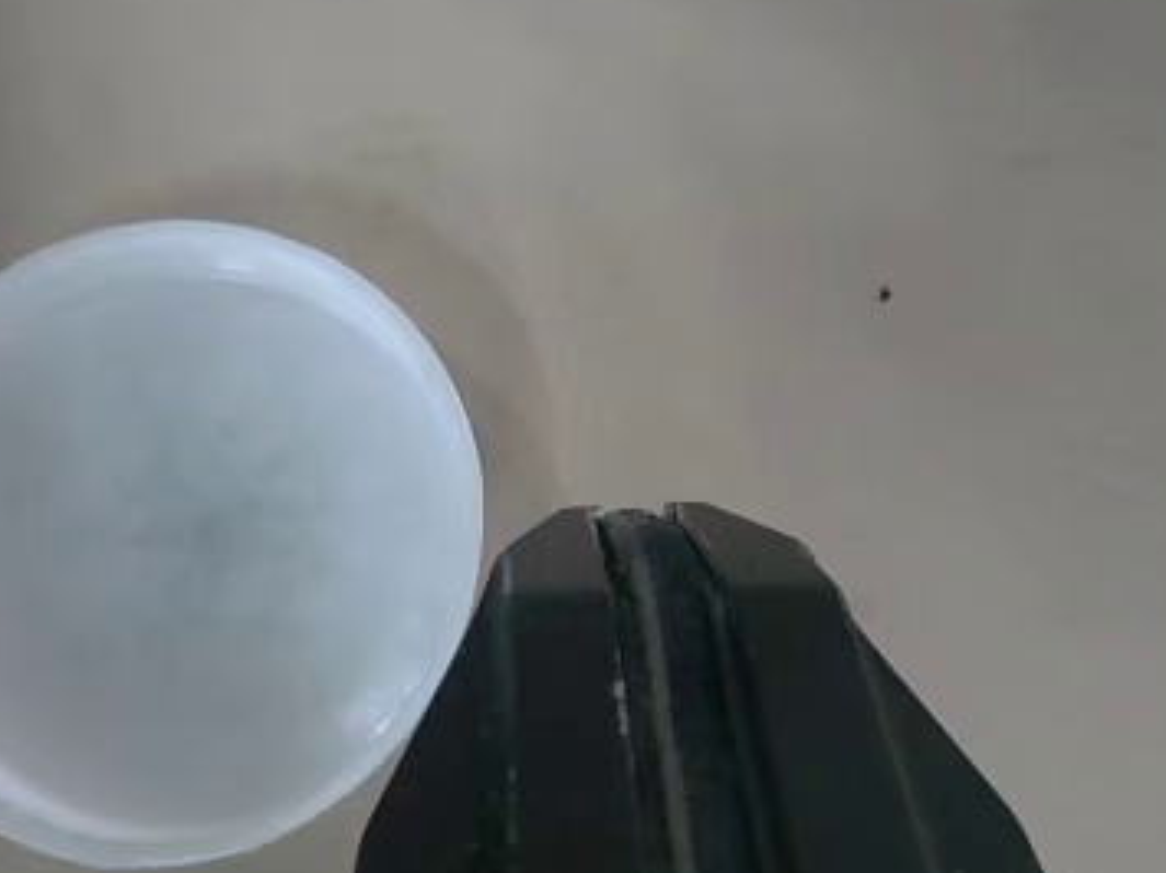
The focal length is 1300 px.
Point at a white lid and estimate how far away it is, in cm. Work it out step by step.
Location: (165, 497)
Endpoints: (159, 224), (159, 864)
Size in pixels = 864 − 224 = 640 px
Physical size ≈ 6.9 cm
Distance = focal length × physical size ÷ size in pixels = 1300 × 6.9 ÷ 640 = 14.0 cm
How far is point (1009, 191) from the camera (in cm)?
15.4
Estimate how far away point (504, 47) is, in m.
0.16
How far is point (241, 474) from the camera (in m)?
0.14
